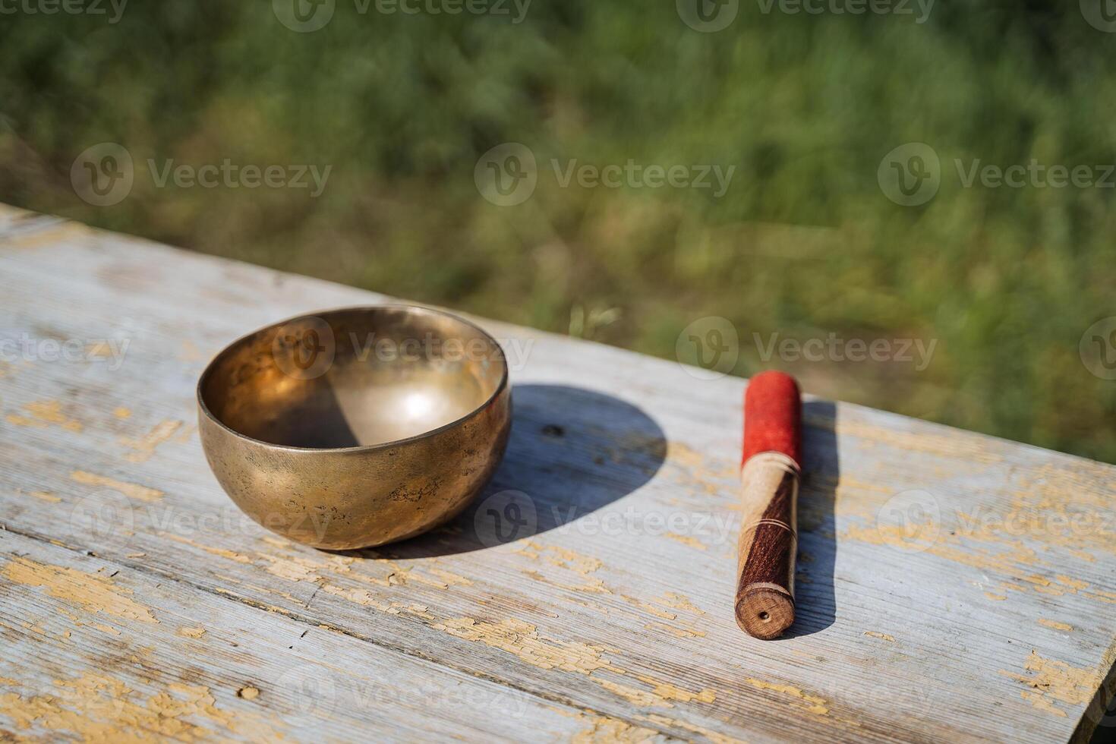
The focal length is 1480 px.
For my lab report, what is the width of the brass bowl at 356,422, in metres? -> 0.141 m.
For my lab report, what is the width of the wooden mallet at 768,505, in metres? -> 0.022 m.
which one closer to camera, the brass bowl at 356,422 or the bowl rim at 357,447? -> The bowl rim.
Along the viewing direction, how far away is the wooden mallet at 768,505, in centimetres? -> 62.3 cm.
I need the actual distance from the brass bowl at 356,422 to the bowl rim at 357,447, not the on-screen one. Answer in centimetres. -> 14.1 cm.
